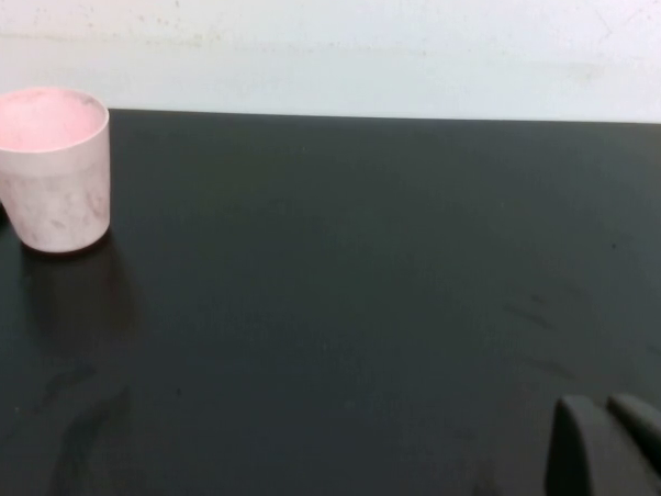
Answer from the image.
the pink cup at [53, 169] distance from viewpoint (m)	0.403
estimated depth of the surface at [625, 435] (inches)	3.8
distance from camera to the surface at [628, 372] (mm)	418
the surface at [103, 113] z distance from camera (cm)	43.6
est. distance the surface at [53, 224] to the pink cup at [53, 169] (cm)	4.3
